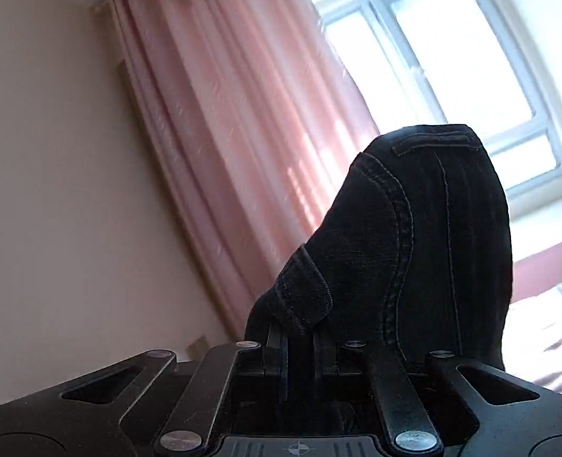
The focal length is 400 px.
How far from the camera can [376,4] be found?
228.6 centimetres

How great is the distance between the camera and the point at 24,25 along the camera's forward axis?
1453mm

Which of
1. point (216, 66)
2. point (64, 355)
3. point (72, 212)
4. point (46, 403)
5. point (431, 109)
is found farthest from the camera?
point (431, 109)

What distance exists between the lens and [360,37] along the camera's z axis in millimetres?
2340

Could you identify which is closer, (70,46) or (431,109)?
(70,46)

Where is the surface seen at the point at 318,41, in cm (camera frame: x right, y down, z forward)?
(15.9, -83.5, 164.1)

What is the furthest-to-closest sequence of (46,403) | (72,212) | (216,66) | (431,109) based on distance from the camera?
(431,109)
(216,66)
(72,212)
(46,403)

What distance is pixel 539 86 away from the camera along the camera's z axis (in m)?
1.978

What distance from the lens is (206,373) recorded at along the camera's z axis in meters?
0.082

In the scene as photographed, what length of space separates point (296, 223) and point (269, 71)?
69.0 cm

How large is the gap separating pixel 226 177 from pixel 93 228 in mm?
654

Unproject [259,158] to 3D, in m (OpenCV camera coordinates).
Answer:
(-0.094, -0.308, 1.741)

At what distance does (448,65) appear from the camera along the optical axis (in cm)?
219.7

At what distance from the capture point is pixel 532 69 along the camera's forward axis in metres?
1.991

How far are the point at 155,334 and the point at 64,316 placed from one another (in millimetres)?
472

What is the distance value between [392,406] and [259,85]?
1.787 metres

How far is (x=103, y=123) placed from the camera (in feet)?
5.995

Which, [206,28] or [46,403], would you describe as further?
[206,28]

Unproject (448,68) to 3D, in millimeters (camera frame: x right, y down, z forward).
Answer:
(1035, -1003, 2201)

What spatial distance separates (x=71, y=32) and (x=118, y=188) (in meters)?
0.940

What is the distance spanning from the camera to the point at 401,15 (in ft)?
7.467

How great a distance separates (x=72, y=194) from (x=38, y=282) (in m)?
0.439

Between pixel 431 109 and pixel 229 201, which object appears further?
pixel 431 109
